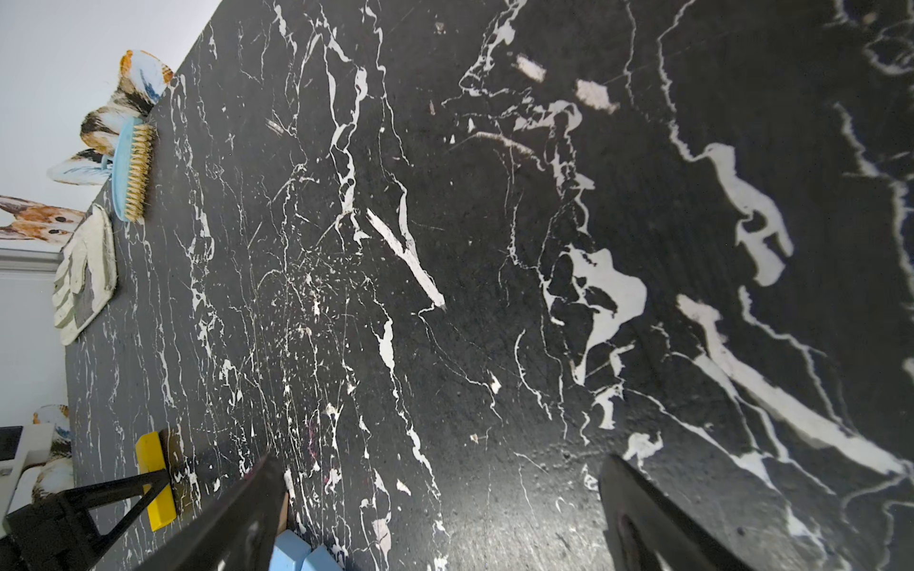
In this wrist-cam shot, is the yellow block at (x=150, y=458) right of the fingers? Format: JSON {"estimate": false}
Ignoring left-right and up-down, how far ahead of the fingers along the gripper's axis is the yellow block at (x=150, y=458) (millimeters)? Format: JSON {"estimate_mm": 162}
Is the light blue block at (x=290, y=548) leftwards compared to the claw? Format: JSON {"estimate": true}
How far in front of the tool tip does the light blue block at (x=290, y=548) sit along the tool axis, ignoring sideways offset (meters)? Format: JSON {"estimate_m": 0.064}
